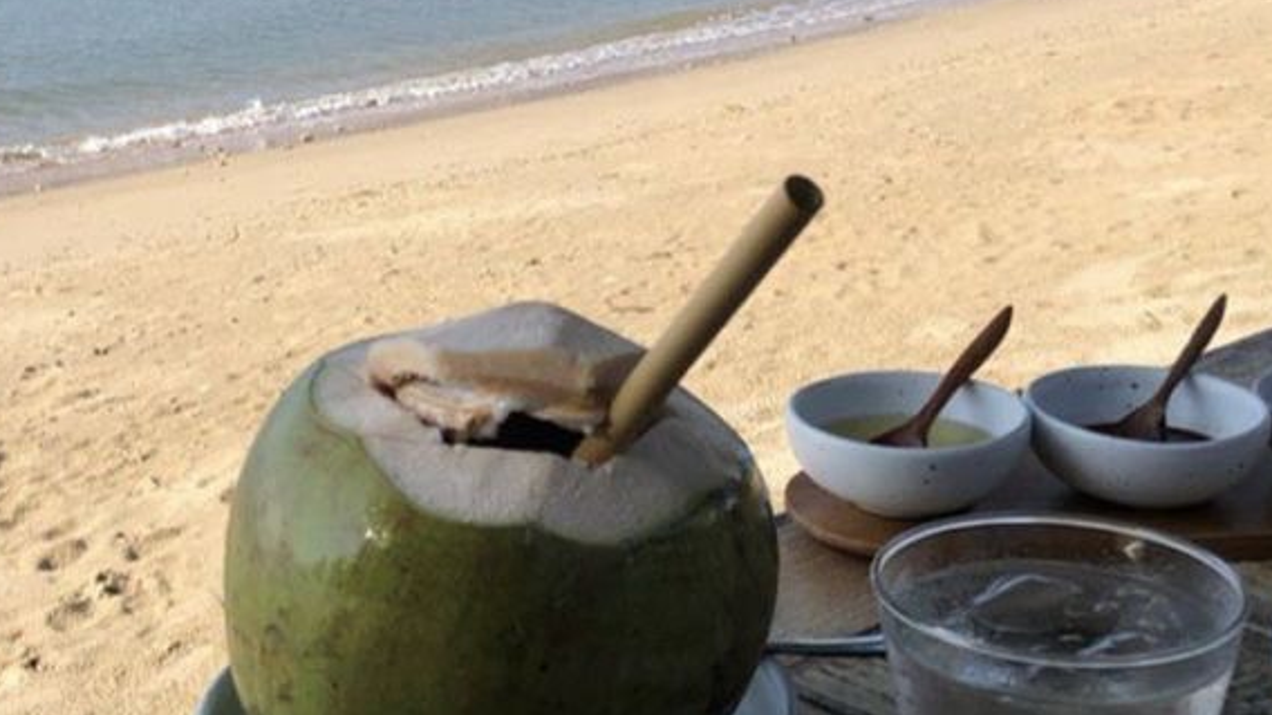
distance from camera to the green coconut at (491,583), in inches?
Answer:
The green coconut at (491,583) sits about 32.7 in away.
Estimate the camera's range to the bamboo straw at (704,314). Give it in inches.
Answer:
The bamboo straw at (704,314) sits about 31.8 in away.
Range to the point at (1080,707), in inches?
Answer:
Looks like 33.0 in.
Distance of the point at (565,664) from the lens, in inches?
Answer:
The depth is 32.9 in.
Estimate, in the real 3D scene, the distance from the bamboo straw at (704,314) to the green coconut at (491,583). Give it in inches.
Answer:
Roughly 3.7 in in a straight line.
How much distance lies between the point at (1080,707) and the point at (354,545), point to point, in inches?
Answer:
I get 7.9 in.
